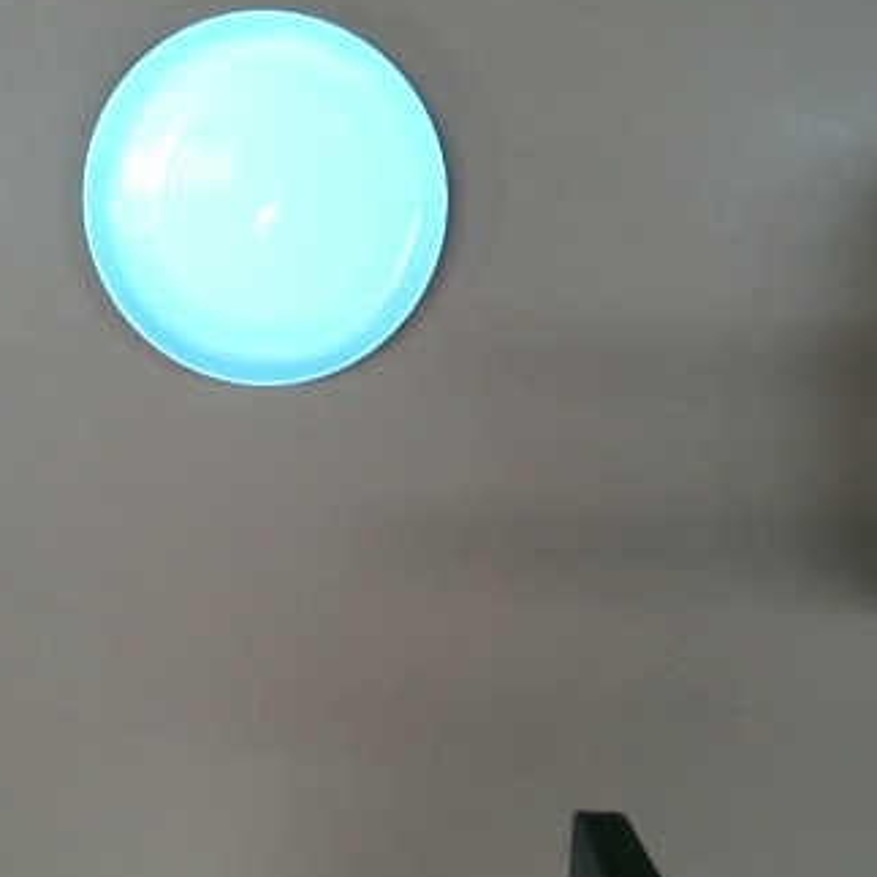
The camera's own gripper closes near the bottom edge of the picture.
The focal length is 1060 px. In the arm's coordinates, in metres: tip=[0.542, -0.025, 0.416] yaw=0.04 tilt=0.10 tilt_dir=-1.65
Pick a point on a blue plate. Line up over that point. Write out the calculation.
Blue plate: at (267, 196)
Spot straight below the gripper: (316, 446)
Error right in the image ~ -0.023 m
Error up in the image ~ 0.133 m
Image right, in the arm's axes = (cos(yaw), sin(yaw)) = (cos(0.04), sin(0.04)) = (0.999, 0.040)
Image up, in the arm's axes = (-sin(yaw), cos(yaw)) = (-0.040, 0.999)
Move = error right * image right + error up * image up = -0.023 * (0.999, 0.040) + 0.133 * (-0.040, 0.999) = (-0.028, 0.132) m
Target = tip + move = (0.542, -0.025) + (-0.028, 0.132) = (0.514, 0.107) m
Length of the move = sqrt((-0.028)**2 + 0.132**2) = 0.135 m
Lined up already (within 0.02 m)? 0.135 >= 0.02, so no
